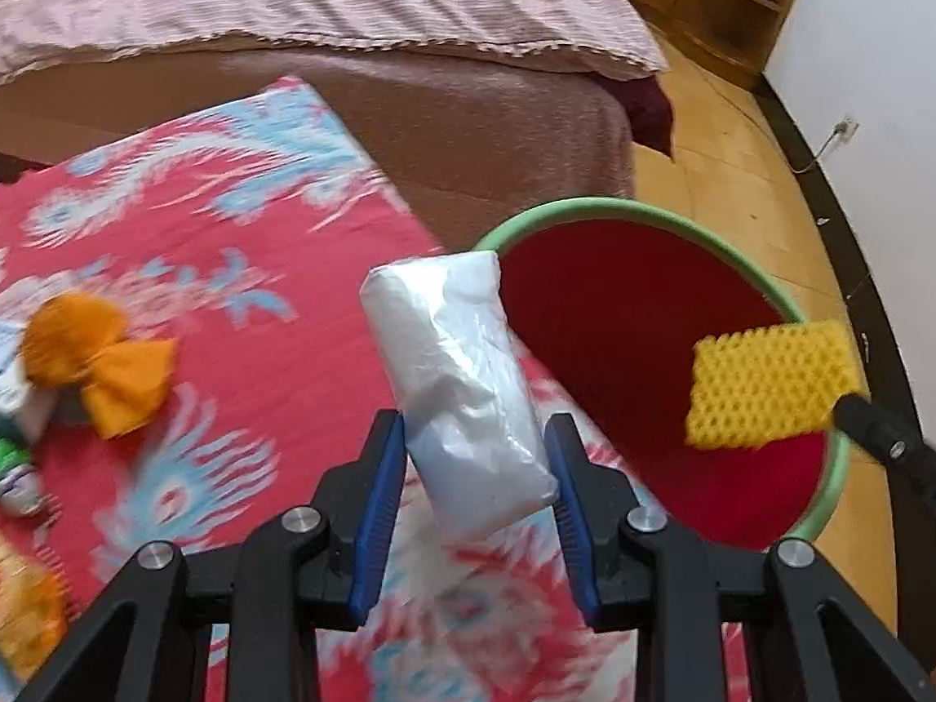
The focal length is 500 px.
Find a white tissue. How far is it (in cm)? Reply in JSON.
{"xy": [434, 314], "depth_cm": 11.7}
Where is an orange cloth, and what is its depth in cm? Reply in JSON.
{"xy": [71, 336], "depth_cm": 14.4}
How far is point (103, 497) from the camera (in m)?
0.14
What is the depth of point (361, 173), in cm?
27.3
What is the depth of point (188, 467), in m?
0.15
